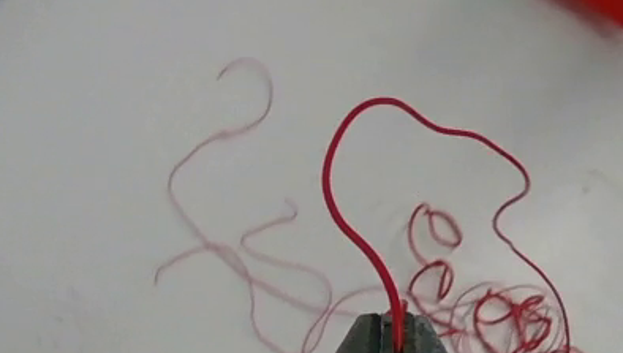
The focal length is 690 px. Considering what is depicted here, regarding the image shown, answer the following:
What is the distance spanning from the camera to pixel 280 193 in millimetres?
537

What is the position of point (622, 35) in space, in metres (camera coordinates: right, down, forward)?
(0.257, -0.117, 0.552)

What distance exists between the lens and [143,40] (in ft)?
1.943

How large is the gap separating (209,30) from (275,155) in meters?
0.122

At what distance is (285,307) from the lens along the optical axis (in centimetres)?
50.8

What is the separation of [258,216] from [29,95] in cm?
21.1

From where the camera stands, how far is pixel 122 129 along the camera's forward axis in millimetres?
569

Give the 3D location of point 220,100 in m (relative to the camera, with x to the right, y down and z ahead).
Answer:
(-0.069, -0.058, 0.568)

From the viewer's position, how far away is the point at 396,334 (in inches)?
5.01

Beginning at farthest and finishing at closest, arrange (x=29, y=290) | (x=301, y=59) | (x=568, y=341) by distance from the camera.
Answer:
(x=301, y=59) → (x=29, y=290) → (x=568, y=341)

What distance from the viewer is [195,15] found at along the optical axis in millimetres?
595

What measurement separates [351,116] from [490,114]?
0.110 meters

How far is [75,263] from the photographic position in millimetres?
537

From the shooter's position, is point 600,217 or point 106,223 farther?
point 106,223

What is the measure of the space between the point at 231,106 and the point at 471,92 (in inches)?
7.53

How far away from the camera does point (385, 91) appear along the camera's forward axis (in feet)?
1.826

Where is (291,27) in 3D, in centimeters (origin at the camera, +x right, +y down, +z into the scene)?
(-1.4, -12.0, 58.3)

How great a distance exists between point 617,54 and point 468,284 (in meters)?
0.230

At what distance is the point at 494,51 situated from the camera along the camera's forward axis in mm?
558

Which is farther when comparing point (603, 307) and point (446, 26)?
point (446, 26)

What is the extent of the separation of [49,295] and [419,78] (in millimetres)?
327

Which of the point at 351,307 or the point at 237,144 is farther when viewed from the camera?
the point at 237,144

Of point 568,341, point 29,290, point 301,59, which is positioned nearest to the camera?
point 568,341
